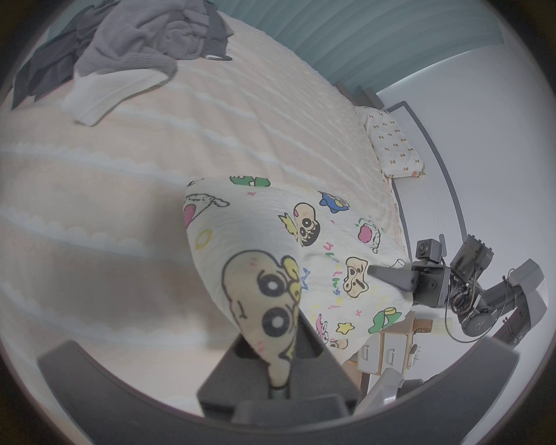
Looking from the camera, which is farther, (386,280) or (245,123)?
(245,123)

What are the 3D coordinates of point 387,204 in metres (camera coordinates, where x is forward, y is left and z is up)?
(0.670, -0.569, 0.096)

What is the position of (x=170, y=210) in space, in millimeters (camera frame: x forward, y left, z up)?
(127, 104, 12)

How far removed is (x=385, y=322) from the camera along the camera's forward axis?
0.457 ft

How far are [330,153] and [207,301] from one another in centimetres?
41.6

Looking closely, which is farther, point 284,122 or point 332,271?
point 284,122

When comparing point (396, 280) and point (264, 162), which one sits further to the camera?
point (264, 162)

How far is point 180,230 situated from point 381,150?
1.164 m

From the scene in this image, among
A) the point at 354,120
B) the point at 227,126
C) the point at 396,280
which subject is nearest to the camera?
the point at 396,280

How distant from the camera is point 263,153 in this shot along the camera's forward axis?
220mm

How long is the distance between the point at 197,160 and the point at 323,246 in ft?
0.556

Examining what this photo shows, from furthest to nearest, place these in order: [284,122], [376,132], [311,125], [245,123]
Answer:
[376,132] > [311,125] > [284,122] > [245,123]

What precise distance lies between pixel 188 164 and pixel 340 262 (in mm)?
199

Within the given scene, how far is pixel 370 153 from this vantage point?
0.749 metres

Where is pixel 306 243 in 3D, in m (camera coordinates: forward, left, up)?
(0.145, -0.029, -0.021)

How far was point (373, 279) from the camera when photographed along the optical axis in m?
0.151

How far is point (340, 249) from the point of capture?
6.06 inches

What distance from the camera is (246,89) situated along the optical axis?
240 millimetres

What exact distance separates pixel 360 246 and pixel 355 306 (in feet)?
0.226

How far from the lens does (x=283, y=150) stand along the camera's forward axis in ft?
0.828

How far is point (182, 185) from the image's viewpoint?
138 millimetres

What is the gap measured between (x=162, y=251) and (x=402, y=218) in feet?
4.285

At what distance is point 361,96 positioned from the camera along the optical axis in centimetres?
109.7
